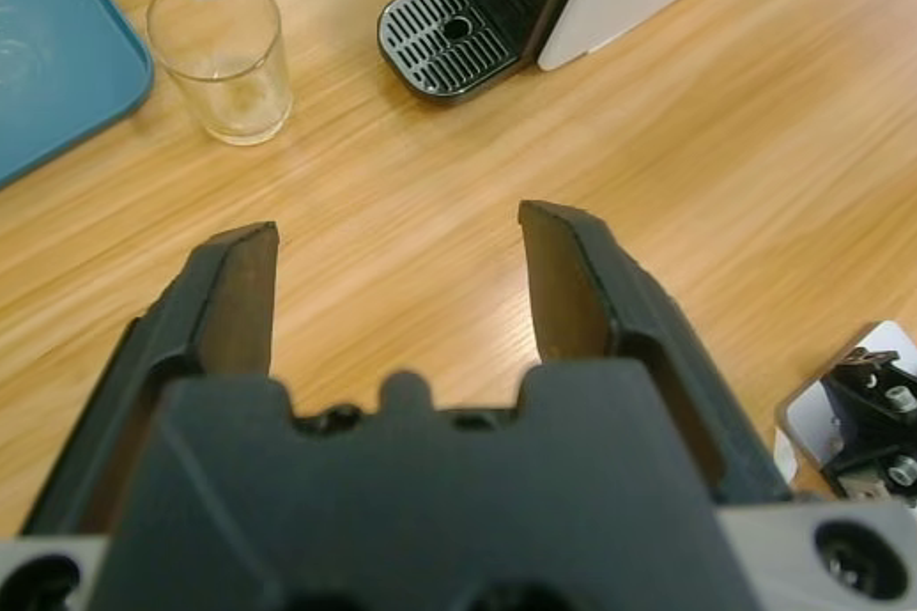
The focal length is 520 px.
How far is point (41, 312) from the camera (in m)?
0.324
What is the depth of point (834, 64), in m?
0.398
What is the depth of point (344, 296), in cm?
33.7
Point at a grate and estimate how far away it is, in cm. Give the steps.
Pixel: (438, 38)
Edges: (400, 73), (479, 10)
Apparent span = √((479 - 400)² + (73 - 10)²) = 101 px
Actual span ≈ 7.2 cm
Distance from the camera = focal length · actual span / apparent span = 520 · 7.2 / 101 = 37.1 cm
